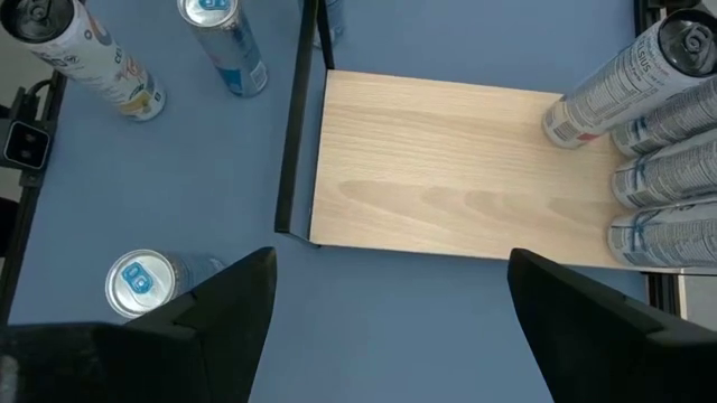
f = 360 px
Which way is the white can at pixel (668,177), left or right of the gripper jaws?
right
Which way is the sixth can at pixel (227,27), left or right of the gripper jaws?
left
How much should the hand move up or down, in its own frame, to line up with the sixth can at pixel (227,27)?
up by 9.0 cm
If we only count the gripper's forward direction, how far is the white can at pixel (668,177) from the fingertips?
22.7 cm
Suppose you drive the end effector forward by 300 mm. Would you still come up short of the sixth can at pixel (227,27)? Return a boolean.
false
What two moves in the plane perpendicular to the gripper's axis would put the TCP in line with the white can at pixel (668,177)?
right by 27.4 cm; down by 3.9 cm
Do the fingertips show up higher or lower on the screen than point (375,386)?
higher
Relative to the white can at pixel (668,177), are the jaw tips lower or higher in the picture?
lower
